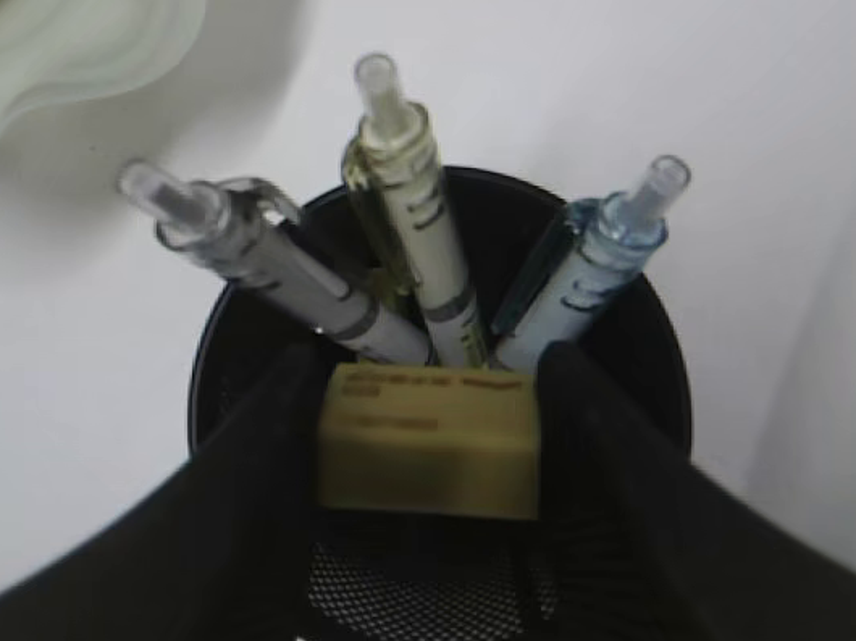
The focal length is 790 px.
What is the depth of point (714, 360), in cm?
21.8
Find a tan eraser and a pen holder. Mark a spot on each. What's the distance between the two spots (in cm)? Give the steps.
Tan eraser: pixel (414, 439), depth ≈ 10.6 cm
Pen holder: pixel (402, 585), depth ≈ 14.4 cm
Difference in the image plane ≈ 3.6 cm
Depth difference = 14.4 - 10.6 = 3.8 cm
Distance = sqrt(difference in the image plane^2 + depth difference^2) = sqrt(3.6^2 + 3.8^2) = 5.2 cm
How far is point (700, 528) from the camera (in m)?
0.073
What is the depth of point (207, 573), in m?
0.066
